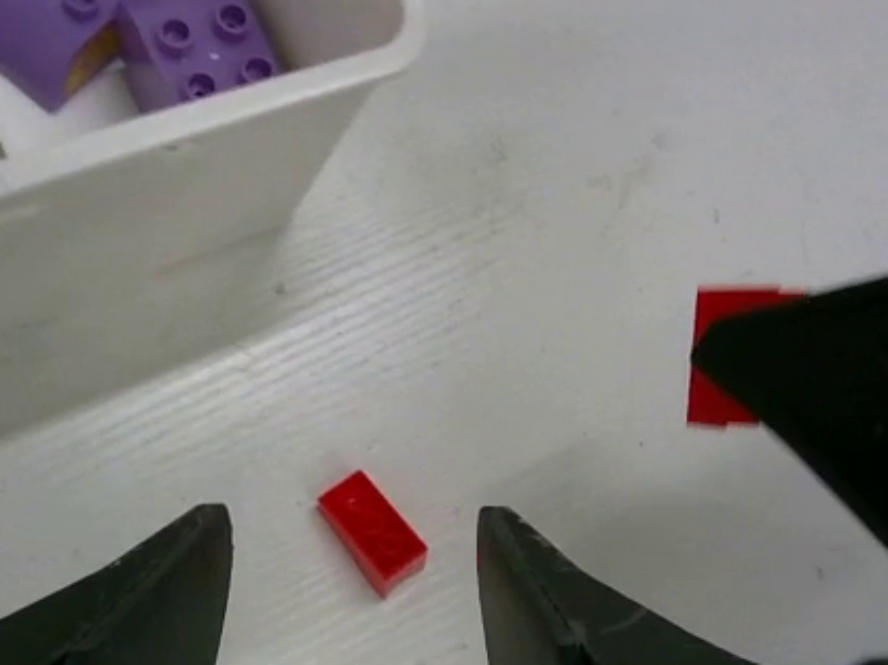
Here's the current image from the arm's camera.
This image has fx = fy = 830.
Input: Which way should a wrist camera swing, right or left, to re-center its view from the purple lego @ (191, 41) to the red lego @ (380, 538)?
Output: right
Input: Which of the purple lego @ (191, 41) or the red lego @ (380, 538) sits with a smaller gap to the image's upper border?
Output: the purple lego
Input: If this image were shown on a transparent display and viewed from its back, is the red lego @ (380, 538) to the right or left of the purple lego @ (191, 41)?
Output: left
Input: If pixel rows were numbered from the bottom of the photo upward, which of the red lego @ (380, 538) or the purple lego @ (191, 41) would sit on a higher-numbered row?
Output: the purple lego
